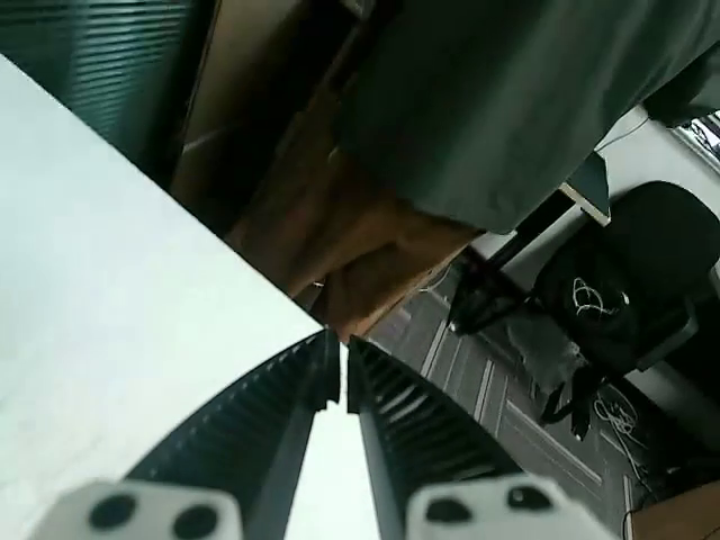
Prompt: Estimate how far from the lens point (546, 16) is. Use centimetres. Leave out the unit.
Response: 58.9

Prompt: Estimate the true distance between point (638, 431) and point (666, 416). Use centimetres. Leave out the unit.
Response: 16.4

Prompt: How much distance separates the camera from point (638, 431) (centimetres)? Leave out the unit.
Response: 230.6

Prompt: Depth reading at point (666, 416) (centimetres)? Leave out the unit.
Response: 234.3

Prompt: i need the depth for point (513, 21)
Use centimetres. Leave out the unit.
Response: 60.2

